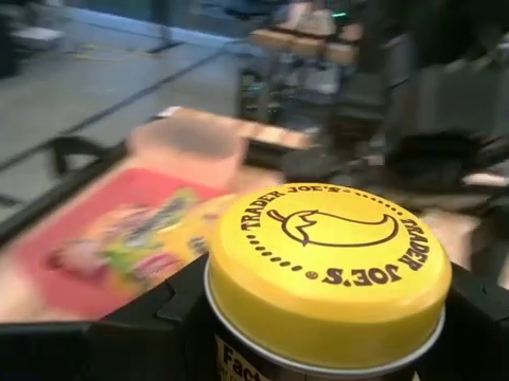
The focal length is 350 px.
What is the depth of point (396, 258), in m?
0.064
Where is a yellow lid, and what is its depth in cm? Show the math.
Position in the image: (328, 259)
Edges: (213, 249), (443, 302)
Size in pixels = √((443 − 213)² + (302 − 249)²) = 236 px
Physical size ≈ 4.3 cm
Distance from the camera = focal length × physical size ÷ size in pixels = 350 × 4.3 ÷ 236 = 6.4 cm
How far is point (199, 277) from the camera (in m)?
0.076
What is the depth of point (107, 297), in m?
0.292
